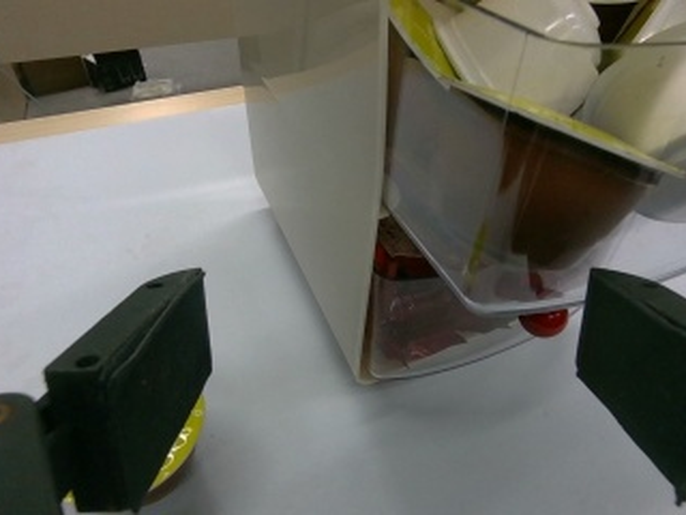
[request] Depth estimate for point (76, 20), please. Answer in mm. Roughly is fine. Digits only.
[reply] 1359
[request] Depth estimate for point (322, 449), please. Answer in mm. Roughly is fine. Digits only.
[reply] 186
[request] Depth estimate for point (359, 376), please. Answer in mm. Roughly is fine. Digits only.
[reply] 184
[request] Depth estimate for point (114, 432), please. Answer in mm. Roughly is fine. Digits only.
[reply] 65
